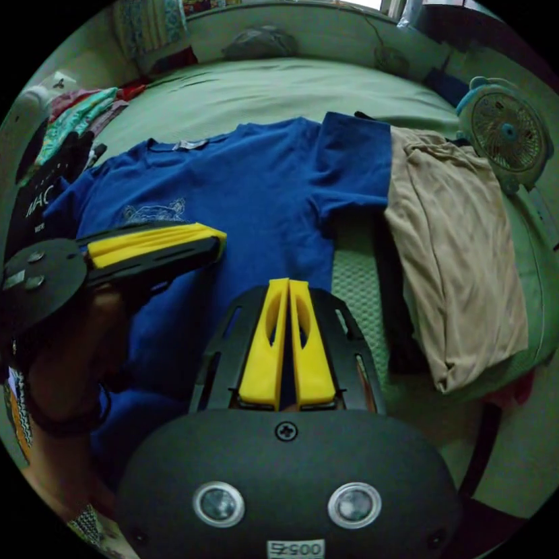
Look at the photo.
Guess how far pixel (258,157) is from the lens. Roughly 26.4 centimeters from the viewpoint.
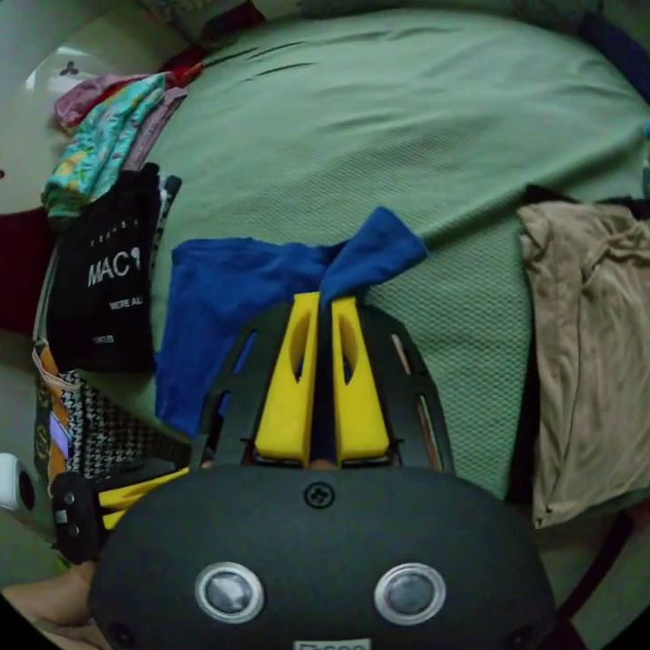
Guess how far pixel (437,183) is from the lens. Roughly 34.2 centimeters from the viewpoint.
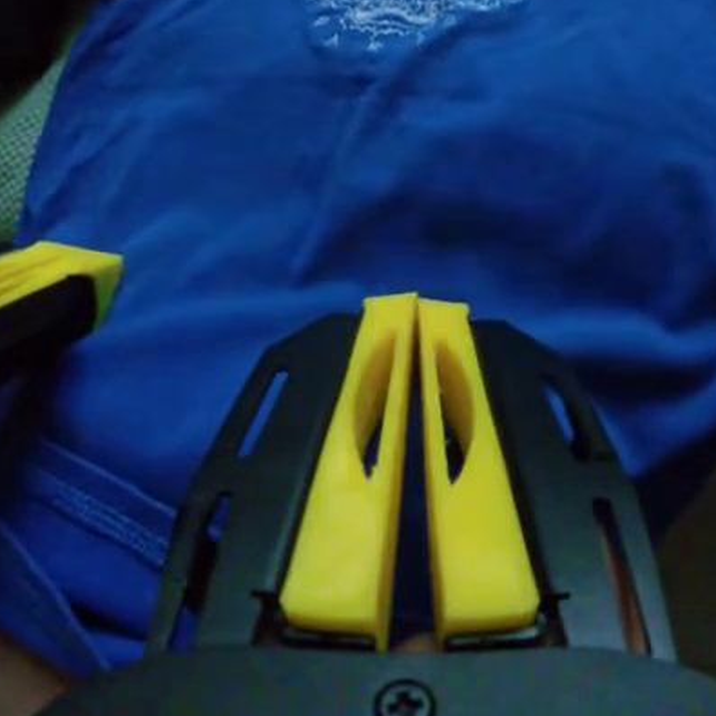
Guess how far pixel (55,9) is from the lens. Roughly 34.1 centimeters from the viewpoint.
